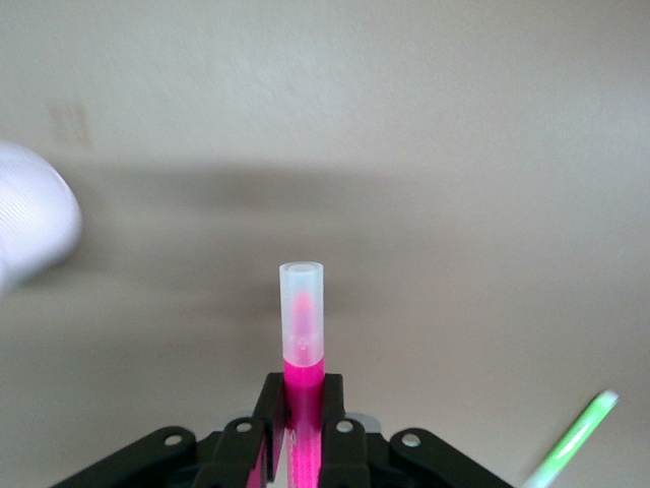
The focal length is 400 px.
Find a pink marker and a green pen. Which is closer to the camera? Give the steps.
Pink marker: at (301, 279), depth ≈ 13.7 cm
Green pen: at (601, 406), depth ≈ 40.4 cm
Comparison: 13.7 < 40.4
Answer: pink marker
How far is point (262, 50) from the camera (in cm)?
26.9
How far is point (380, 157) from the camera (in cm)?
30.3
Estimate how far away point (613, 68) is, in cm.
31.1
